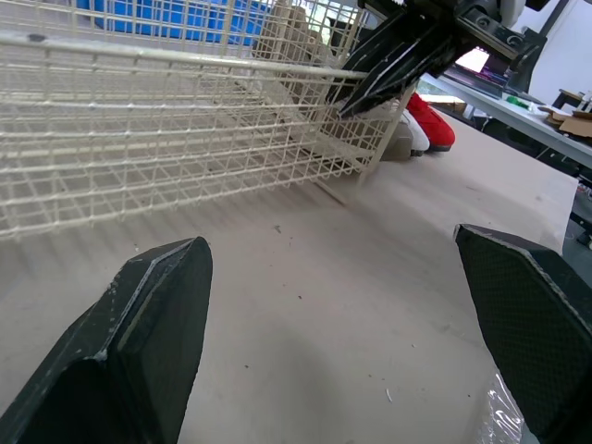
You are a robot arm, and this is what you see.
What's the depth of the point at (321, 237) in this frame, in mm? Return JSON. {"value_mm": 250}
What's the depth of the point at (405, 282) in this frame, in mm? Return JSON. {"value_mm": 239}
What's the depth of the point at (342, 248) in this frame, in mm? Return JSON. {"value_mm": 248}
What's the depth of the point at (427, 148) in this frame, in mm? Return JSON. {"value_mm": 447}
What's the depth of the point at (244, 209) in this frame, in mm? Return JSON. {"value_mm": 246}
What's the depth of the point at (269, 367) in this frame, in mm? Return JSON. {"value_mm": 156}
